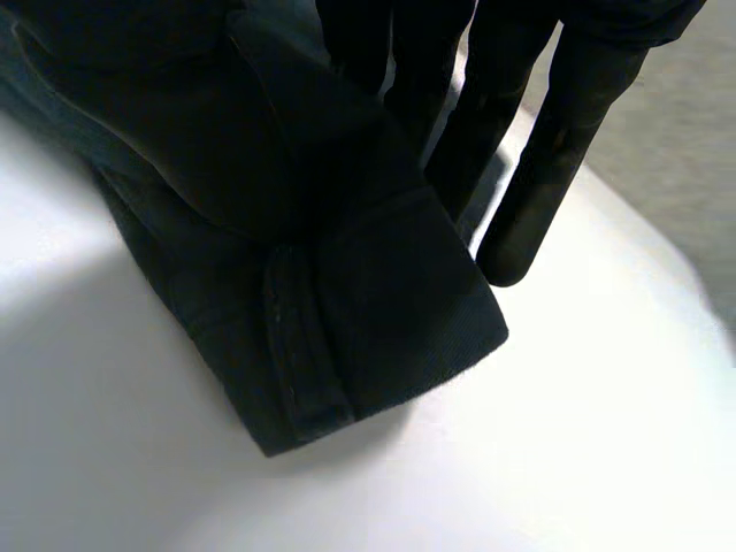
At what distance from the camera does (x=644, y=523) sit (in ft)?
0.612

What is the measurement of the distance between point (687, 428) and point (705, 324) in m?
0.233

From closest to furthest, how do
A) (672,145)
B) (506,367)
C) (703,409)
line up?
1. (506,367)
2. (703,409)
3. (672,145)

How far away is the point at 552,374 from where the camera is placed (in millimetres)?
219

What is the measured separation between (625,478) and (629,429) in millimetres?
35

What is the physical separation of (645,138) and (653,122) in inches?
0.82

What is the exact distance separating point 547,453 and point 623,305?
0.661 feet

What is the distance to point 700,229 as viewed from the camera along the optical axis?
0.597m

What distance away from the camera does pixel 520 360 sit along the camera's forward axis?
21.1 centimetres

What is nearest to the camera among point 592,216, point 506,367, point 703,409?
point 506,367

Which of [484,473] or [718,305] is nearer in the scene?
[484,473]

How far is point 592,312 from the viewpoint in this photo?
293mm

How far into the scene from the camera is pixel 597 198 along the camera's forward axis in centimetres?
52.9

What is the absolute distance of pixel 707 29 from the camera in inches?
20.13

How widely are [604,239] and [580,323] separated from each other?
0.190 m

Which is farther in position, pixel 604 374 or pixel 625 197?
pixel 625 197

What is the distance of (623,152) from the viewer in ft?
1.959

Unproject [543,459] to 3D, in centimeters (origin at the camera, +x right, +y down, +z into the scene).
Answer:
(7.1, 7.4, 17.7)

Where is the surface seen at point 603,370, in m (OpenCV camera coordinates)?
(0.132, 0.055, 0.249)

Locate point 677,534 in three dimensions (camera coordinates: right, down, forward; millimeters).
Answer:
(136, 113, 195)

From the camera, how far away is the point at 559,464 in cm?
18.0

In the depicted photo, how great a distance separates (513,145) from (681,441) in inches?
11.96

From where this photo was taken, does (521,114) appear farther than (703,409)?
Yes
